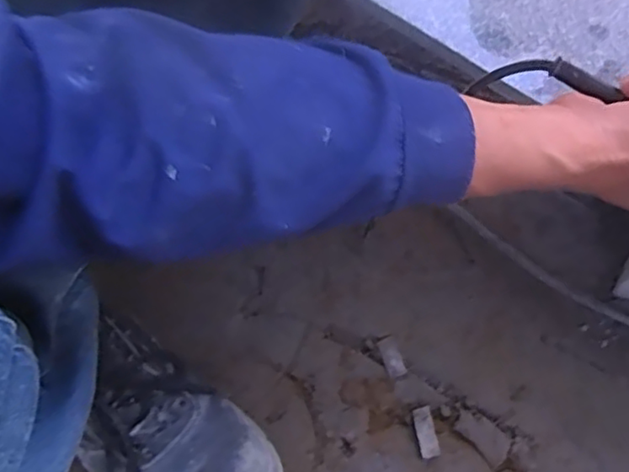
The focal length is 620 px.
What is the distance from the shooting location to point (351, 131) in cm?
29.9

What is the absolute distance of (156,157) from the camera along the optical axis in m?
0.279

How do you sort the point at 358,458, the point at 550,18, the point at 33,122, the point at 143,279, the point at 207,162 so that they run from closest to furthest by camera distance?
the point at 33,122, the point at 207,162, the point at 550,18, the point at 358,458, the point at 143,279

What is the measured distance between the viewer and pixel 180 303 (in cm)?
63.2

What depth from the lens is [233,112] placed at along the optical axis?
291 mm

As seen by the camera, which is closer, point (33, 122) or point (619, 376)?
point (33, 122)

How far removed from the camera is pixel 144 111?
27.8cm

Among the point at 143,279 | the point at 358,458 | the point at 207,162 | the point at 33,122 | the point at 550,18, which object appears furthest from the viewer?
the point at 143,279

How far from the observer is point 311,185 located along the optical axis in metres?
0.301

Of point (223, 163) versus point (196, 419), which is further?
point (196, 419)

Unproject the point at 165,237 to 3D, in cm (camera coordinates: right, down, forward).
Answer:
(-6.4, 0.1, 28.4)

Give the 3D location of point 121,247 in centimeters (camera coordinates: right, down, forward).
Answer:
(-8.0, 0.6, 27.8)

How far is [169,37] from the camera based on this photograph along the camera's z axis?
0.304 m

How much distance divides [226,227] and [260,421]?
0.331 metres

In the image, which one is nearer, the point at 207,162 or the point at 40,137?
the point at 40,137

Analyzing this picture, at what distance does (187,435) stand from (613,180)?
0.375m

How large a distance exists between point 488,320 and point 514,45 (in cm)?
26.5

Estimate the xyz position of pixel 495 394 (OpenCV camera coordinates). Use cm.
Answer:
(17.3, 15.2, 57.2)

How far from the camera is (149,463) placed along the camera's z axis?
19.88 inches

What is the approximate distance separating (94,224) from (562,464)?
18.63 inches

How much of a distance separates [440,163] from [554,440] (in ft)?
1.210

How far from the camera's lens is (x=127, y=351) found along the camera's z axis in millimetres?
513

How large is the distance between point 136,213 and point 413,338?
38.9 centimetres
